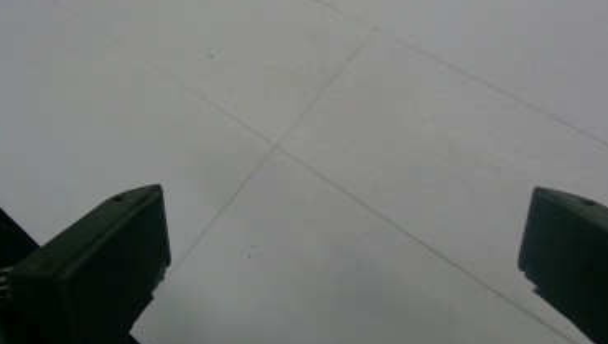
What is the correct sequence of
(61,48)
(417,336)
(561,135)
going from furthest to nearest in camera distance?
(61,48) > (561,135) > (417,336)

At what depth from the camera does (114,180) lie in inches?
7.39

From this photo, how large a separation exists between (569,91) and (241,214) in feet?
0.597

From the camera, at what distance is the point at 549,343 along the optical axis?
0.471 feet

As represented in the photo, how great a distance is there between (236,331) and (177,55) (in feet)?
0.523

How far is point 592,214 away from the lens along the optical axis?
7.0cm

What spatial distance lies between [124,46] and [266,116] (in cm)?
10.4

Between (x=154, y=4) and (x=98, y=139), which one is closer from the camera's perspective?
(x=98, y=139)

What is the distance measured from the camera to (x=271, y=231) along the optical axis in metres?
0.171

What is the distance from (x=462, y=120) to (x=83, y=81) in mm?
217

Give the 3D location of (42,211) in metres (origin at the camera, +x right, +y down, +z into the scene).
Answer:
(-0.135, 0.020, 0.184)

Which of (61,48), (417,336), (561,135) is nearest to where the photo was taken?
(417,336)

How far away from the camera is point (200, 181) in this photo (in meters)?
0.184

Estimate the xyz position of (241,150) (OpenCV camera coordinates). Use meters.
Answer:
(-0.033, -0.011, 0.188)

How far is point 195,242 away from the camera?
17.2 cm

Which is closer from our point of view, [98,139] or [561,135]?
[561,135]

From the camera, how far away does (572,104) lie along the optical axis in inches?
7.20

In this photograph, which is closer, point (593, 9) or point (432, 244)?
point (432, 244)

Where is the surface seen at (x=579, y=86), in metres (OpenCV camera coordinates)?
(0.146, -0.045, 0.187)

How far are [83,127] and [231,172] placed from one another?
0.092 m

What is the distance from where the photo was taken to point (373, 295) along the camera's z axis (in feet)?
0.513

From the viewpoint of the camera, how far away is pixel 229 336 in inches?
6.10

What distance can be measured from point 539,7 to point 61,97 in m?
0.285
